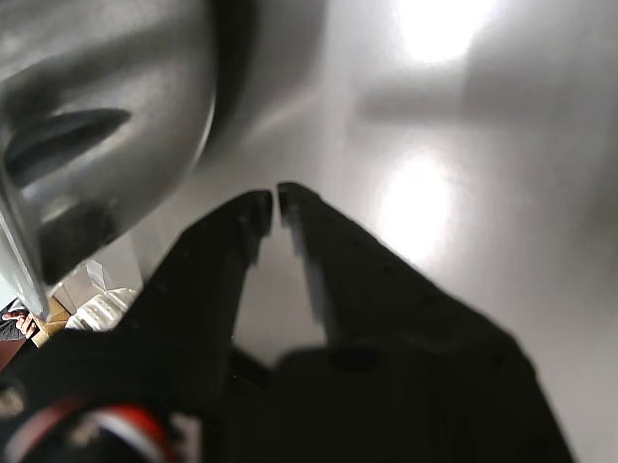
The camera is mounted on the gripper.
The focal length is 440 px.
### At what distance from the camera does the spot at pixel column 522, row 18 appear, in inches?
Somewhere near 3.6 in.

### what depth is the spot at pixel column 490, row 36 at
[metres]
Its depth is about 0.099 m.

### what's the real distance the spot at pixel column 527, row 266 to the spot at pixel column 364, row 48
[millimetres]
That's roughly 89 mm.

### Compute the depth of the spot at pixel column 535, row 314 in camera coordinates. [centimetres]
Maybe 13.6 cm.

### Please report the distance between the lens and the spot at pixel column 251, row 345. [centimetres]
Roughly 27.1 cm.

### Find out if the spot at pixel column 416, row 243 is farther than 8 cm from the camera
yes

